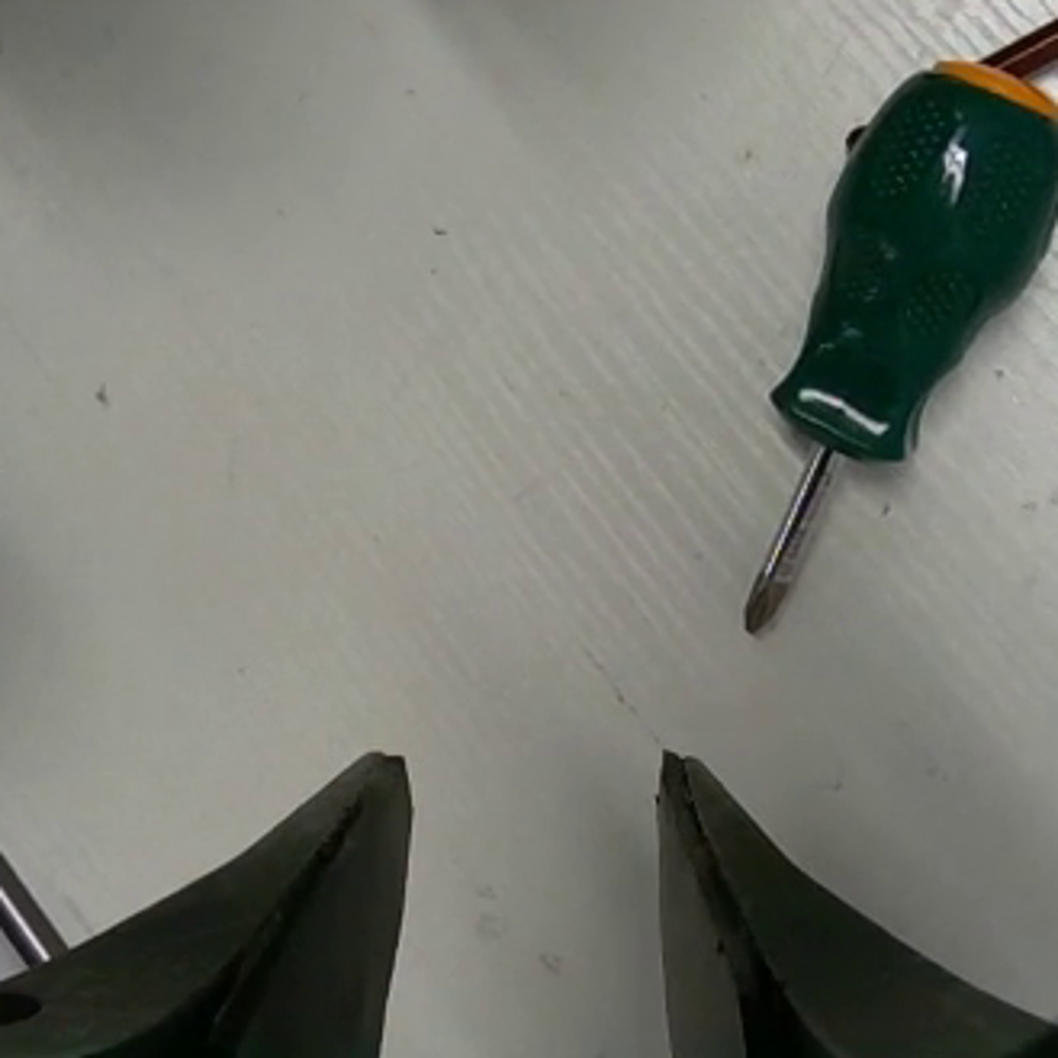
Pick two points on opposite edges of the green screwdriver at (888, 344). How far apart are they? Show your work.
True size ≈ 9.5 cm
Endpoints: (777, 611), (1002, 71)
Size in pixels = √((1002 − 777)² + (611 − 71)²) = 585 px
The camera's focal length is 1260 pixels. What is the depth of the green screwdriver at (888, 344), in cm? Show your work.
Depth = focal length × true size / size in pixels = 1260 × 9.5 / 585 = 20.5 cm
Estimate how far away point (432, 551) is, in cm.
25.7
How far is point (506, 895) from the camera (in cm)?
26.5
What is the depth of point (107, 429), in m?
0.28
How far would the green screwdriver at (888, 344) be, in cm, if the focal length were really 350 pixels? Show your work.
Depth = focal length × true size / size in pixels = 350 × 9.5 / 585 = 5.7 cm
